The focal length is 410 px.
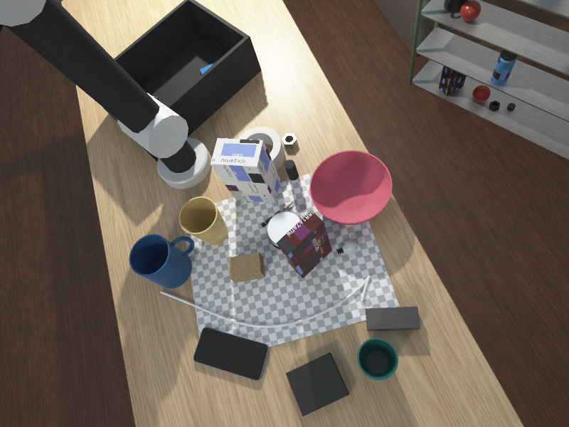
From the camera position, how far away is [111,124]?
115.6 centimetres

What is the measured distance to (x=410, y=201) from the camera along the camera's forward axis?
5.564 ft

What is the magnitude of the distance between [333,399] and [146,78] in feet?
3.22

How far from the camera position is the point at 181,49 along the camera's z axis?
1203mm

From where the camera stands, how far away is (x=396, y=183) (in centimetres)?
174.1

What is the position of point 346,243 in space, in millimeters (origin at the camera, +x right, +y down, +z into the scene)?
(130, 62, 860)

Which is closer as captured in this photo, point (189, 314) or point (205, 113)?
point (189, 314)

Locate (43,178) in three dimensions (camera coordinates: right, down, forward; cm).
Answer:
(-127.0, -18.1, 214.1)

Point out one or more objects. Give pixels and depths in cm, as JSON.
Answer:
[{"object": "box", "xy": [246, 267], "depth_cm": 86.4}, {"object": "block", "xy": [392, 319], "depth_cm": 78.0}, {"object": "cup", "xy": [202, 219], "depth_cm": 93.6}, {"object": "nut", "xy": [288, 137], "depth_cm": 101.0}]

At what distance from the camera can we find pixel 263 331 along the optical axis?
0.84 metres

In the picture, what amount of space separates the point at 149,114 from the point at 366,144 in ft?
4.00

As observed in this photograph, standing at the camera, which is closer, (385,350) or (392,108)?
(385,350)

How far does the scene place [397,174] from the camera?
1.76 metres

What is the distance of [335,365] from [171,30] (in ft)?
3.19

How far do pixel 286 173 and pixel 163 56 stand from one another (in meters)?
0.54

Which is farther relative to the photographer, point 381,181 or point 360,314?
point 381,181

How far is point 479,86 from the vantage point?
1.77 meters

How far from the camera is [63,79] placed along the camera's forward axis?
2.42 metres
